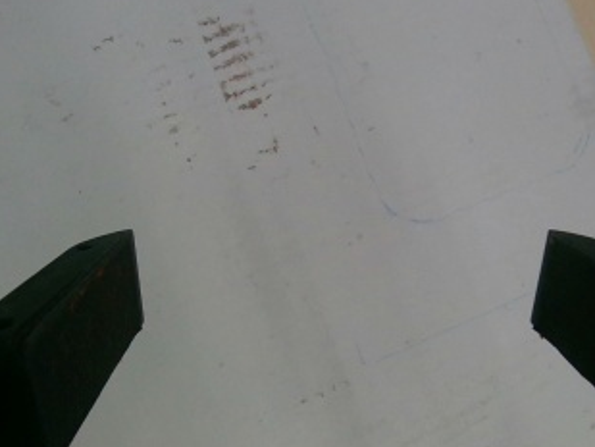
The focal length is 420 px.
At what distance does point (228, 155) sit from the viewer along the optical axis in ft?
0.917

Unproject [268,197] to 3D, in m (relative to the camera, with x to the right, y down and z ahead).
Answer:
(-0.019, -0.017, 0.280)

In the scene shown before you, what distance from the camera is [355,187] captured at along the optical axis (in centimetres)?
28.9

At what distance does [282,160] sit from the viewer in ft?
0.932

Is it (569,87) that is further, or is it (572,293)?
(569,87)

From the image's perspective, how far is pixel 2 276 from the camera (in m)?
0.254

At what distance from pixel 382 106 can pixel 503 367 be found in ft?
0.655

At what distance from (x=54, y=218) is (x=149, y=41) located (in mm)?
133

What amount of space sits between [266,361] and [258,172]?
0.404 feet

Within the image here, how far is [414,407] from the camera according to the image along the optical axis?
27.6cm

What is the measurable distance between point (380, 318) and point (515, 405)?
0.366 feet

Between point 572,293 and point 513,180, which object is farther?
point 513,180

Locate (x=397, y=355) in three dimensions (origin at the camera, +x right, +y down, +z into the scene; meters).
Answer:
(0.067, 0.088, 0.279)

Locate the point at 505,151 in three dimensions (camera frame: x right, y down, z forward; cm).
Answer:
(15.3, -5.3, 30.7)

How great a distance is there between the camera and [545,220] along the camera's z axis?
305 mm

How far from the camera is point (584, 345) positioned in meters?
0.083

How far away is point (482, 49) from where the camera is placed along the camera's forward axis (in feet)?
1.032

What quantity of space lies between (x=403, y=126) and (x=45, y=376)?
0.279 meters

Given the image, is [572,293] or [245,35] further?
[245,35]

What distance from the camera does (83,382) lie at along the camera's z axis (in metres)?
0.071

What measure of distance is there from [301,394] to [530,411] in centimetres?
16.0
